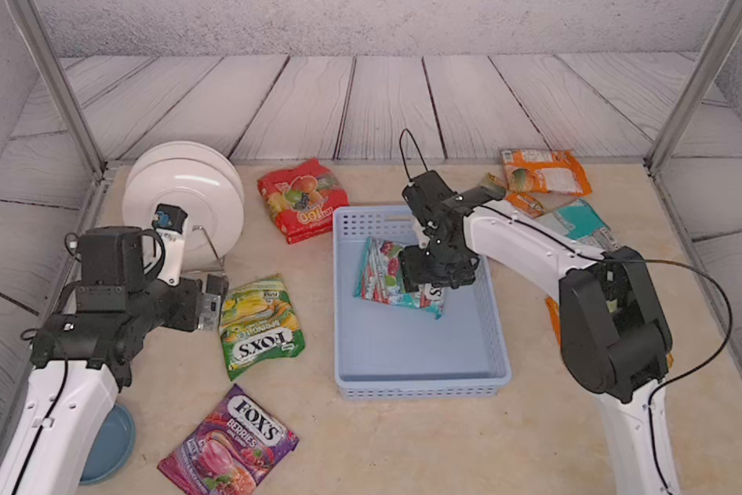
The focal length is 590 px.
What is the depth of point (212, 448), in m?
0.835
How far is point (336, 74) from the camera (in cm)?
110.1
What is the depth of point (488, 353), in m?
0.938
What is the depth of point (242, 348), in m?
0.943
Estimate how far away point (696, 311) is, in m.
1.022
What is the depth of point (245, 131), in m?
1.208
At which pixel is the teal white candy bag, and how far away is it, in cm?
(579, 219), 111.6 cm
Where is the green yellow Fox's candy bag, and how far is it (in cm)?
(261, 324), 97.1 cm
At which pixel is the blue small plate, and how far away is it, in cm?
(115, 435), 86.5 cm
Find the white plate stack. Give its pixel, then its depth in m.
(205, 180), 0.966 m
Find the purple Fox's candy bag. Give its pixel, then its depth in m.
(216, 465), 0.824 m
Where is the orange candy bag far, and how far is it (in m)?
(528, 172), 1.189 m
